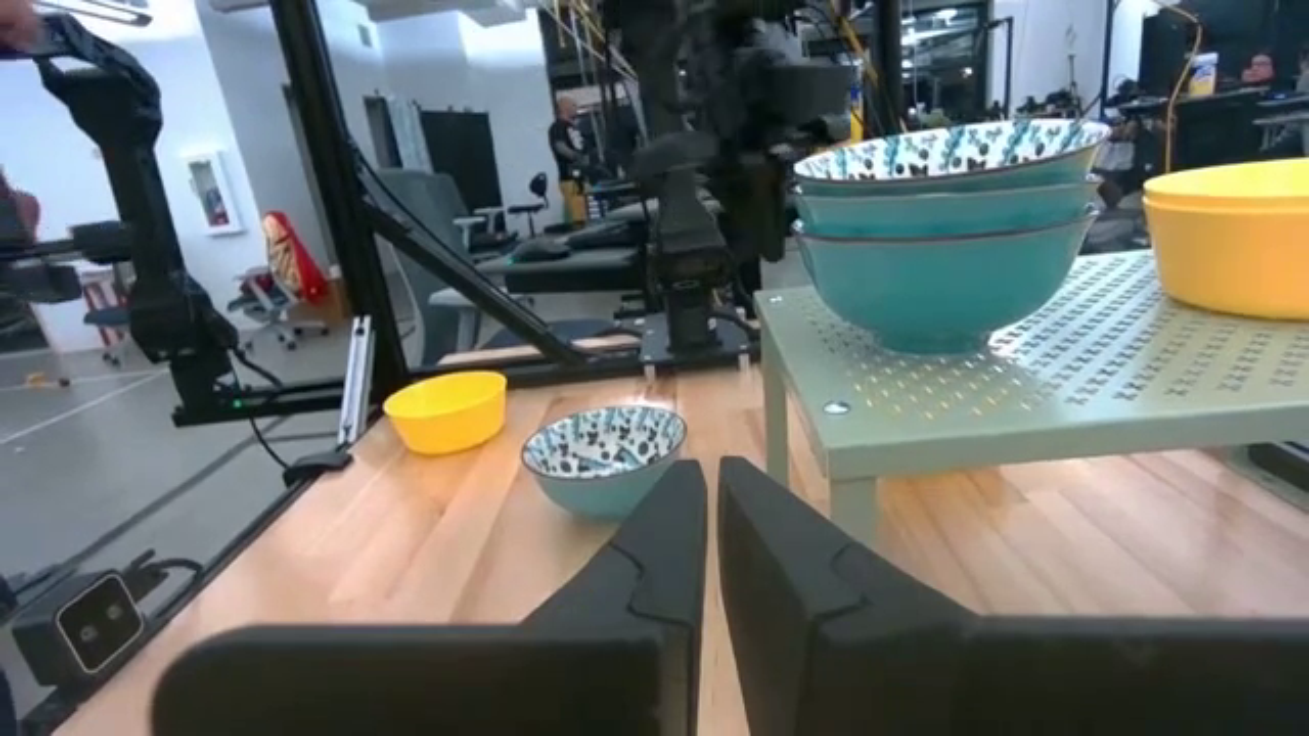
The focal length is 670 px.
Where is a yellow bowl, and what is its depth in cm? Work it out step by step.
Position in the image: (446, 411)
Opposite edges: (394, 425), (504, 403)
Size in pixels = √((504 - 394)² + (425 - 403)²) = 112 px
Physical size ≈ 10.3 cm
Distance = focal length × physical size / size in pixels = 670 × 10.3 / 112 = 61.6 cm
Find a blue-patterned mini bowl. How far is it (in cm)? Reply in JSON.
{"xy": [915, 215], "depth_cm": 23.1}
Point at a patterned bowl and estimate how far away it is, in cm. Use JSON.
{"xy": [598, 456], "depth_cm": 52.2}
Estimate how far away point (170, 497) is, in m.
2.532
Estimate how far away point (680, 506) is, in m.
0.084
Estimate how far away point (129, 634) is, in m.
0.402
